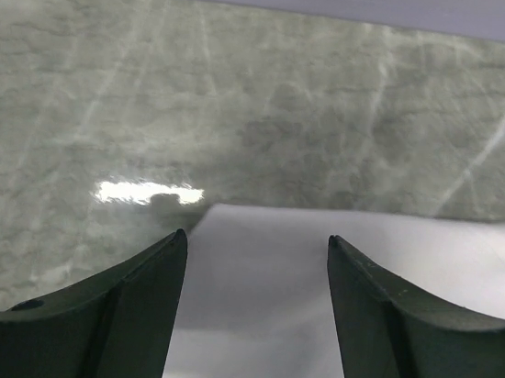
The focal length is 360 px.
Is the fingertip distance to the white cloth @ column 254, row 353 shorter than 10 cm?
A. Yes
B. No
A
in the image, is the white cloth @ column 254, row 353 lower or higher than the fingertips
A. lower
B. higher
A
